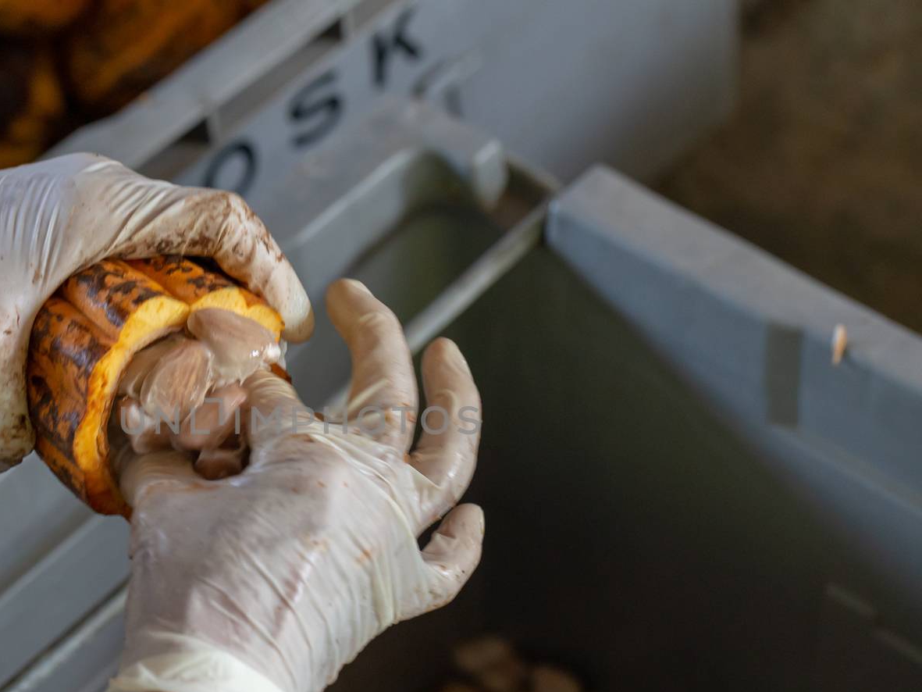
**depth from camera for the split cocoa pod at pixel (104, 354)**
about 69.3 cm

